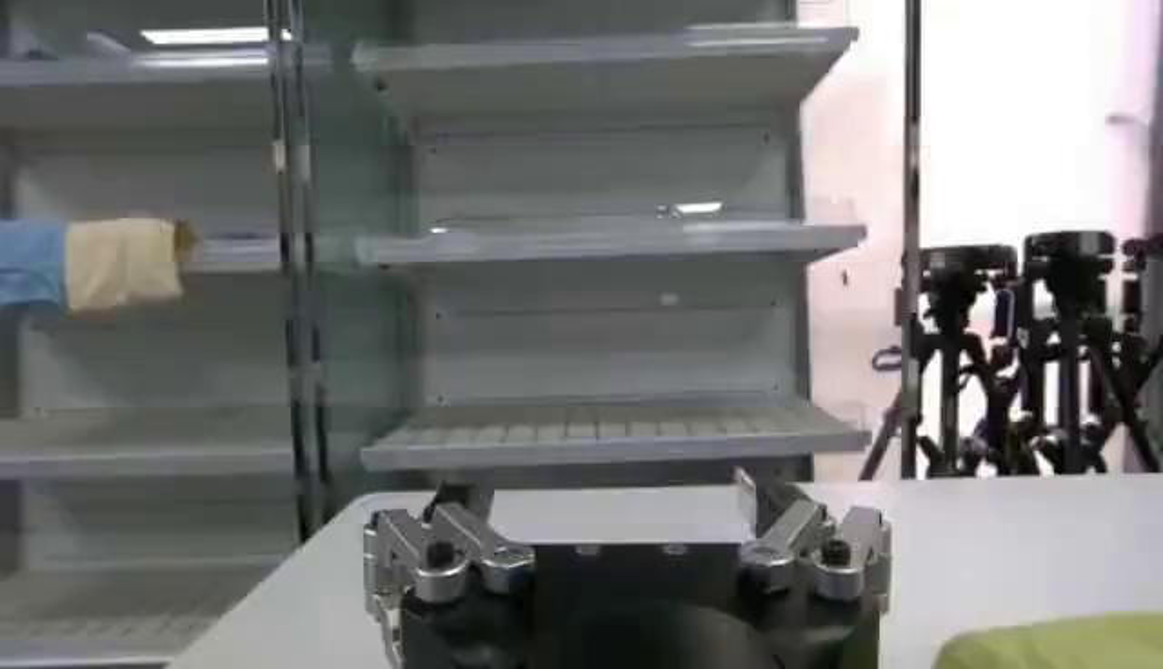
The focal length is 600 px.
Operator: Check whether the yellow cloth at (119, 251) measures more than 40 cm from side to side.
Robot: nope
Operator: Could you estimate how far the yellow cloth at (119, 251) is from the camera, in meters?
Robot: 1.025 m
